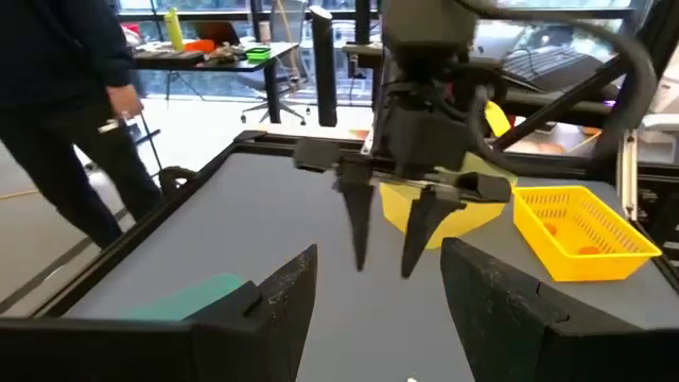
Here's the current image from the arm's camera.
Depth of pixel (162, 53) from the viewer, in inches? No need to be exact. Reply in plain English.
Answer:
Depth: 80 inches.
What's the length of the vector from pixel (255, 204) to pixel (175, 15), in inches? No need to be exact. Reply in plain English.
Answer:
Around 81 inches, point to point.
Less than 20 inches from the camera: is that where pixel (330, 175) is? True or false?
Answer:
False.
